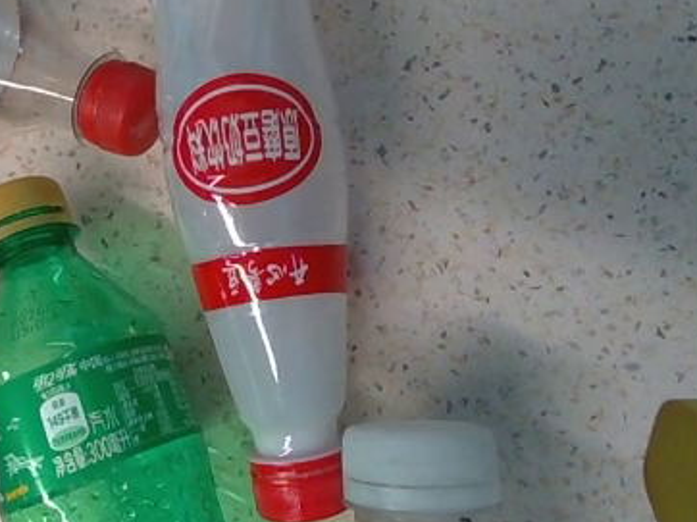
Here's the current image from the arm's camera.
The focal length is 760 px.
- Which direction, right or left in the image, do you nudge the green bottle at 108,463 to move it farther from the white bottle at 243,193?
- left
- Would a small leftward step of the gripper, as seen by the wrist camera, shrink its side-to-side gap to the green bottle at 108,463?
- yes
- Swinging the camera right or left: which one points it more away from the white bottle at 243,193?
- right
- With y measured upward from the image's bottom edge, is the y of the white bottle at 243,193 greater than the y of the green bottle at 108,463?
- yes
